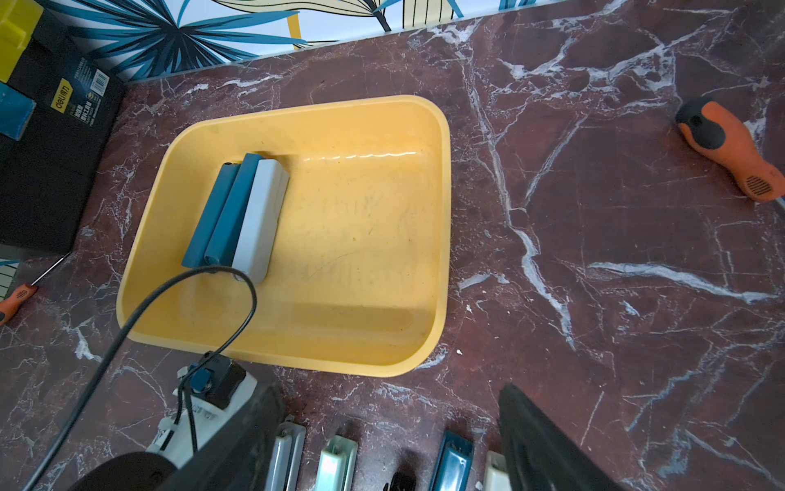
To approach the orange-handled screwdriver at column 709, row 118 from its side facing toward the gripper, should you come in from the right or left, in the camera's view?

Left

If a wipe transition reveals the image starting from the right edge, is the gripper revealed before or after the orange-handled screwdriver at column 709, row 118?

After

